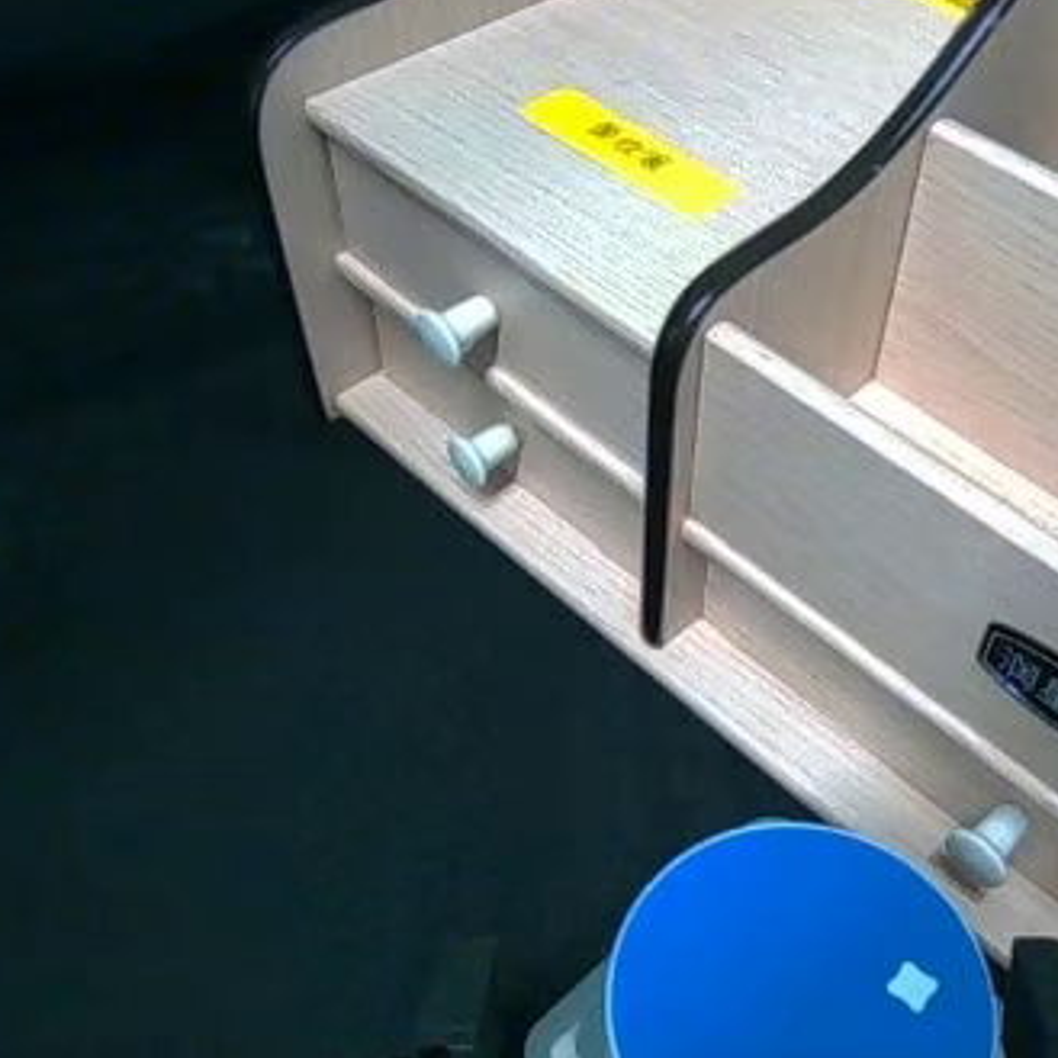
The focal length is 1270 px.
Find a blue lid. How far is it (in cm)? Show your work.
Position in the image: (792, 1040)
Endpoints: (609, 1014), (995, 1014)
Apparent size = 995 - 609 = 386 px
True size: about 5.2 cm
Distance = focal length * true size / apparent size = 1270 * 5.2 / 386 = 17.1 cm
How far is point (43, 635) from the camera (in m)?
0.269
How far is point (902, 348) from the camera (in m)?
0.256
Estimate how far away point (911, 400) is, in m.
0.263
